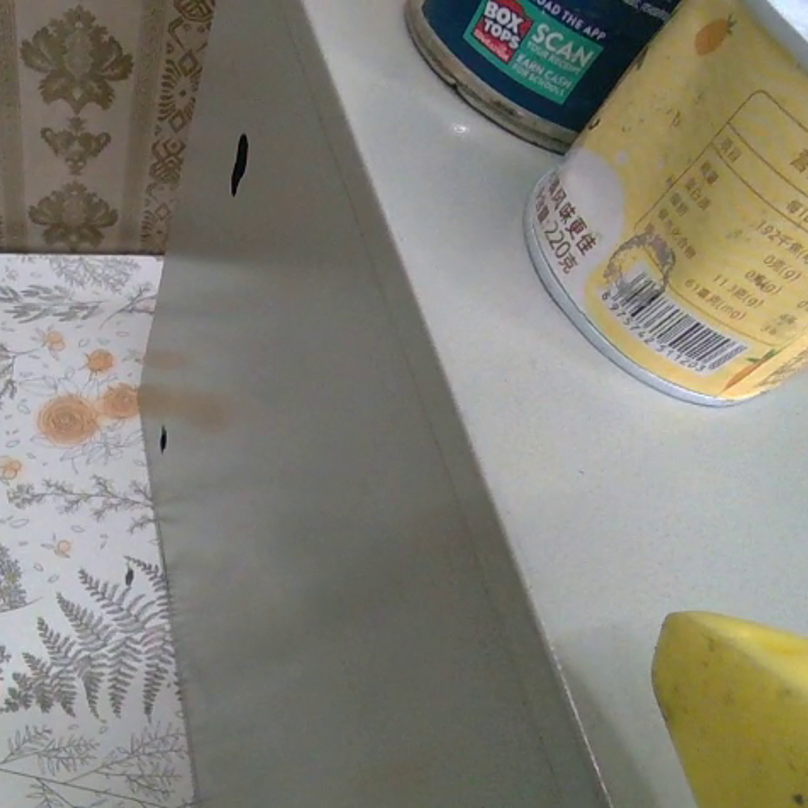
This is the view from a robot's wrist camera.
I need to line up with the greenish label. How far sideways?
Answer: Just about 52 mm right.
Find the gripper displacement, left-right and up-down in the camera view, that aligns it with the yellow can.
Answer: Go 68 mm right and 49 mm up.
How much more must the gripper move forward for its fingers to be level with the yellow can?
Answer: Roughly 55 mm.
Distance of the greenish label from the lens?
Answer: The camera is 160 mm from the greenish label.
